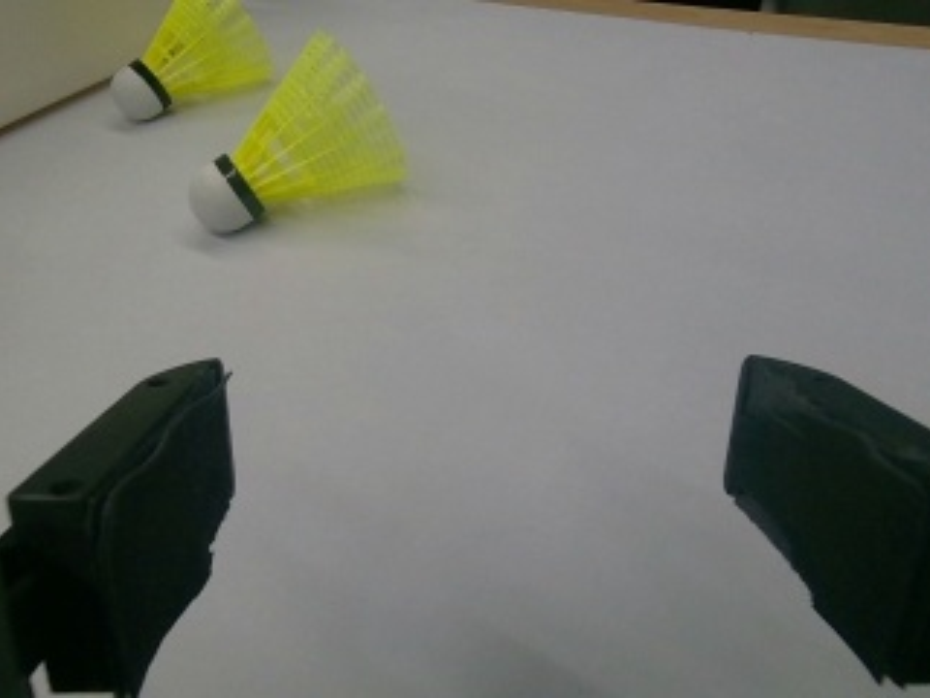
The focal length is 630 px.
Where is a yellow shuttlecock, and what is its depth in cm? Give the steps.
Pixel: (207, 53)
Endpoints: (115, 75), (253, 29)
Apparent span = √((253 − 115)² + (75 − 29)²) = 145 px
Real span ≈ 7.5 cm
Depth = focal length × real span ÷ apparent span = 630 × 7.5 ÷ 145 = 32.6 cm
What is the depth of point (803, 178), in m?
0.252
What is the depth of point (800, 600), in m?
0.135
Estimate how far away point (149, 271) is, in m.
0.238
